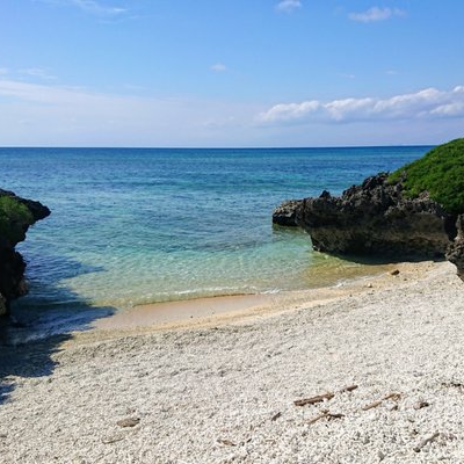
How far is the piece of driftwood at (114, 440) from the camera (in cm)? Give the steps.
Endpoints: (103, 442), (124, 437)
Actual span ≈ 33.7 cm
Apparent span = √((124 - 103)² + (442 - 437)²) = 22 px
Focal length ≈ 580 px
Distance = focal length · actual span / apparent span = 580 · 33.7 / 22 = 888.5 cm
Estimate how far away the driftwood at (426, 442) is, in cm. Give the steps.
Endpoints: (414, 451), (438, 431)
Actual span ≈ 39.7 cm
Apparent span = √((438 - 414)² + (451 - 431)²) = 31 px
Distance = focal length · actual span / apparent span = 580 · 39.7 / 31 = 742.8 cm
